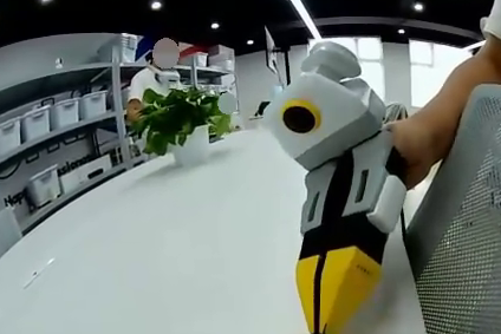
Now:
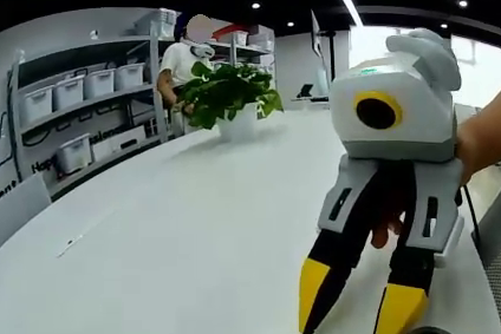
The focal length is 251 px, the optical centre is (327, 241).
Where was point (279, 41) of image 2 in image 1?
[239, 61]
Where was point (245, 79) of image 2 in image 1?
[192, 103]
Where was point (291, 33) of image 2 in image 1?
[250, 51]
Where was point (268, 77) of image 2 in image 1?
[216, 98]
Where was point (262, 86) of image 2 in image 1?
[209, 109]
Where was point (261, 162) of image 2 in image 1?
[206, 184]
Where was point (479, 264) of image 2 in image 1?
[412, 264]
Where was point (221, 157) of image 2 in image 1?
[171, 182]
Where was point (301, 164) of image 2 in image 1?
[243, 182]
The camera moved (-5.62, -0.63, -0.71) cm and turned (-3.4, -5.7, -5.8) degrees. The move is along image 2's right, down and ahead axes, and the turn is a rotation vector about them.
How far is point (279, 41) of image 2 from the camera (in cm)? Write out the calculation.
Match in image 1: (239, 61)
Lens distortion: too large to triangulate
Depth: about 425.1 cm
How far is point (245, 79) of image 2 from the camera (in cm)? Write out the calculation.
Match in image 1: (192, 103)
Lens distortion: too large to triangulate
Depth: about 63.4 cm
